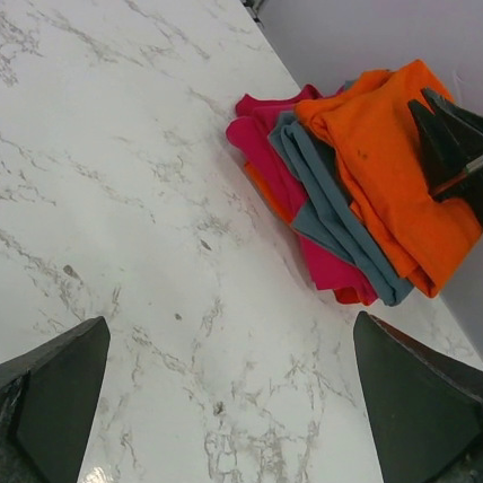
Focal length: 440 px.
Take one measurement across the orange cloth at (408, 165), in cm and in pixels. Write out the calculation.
Actual span ≈ 22.1 cm
Edge pixels: (359, 80), (463, 259)
Apparent span = √((463 - 359)² + (259 - 80)²) = 207 px
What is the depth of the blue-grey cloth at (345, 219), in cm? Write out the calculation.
Actual span ≈ 21.0 cm
Edge pixels: (282, 113), (396, 304)
Apparent span = √((396 - 282)² + (304 - 113)²) = 222 px
Depth = focal length × actual span / apparent span = 440 × 21.0 / 222 = 41.6 cm
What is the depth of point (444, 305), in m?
0.572
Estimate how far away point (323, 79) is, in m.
0.652
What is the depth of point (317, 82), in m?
0.660
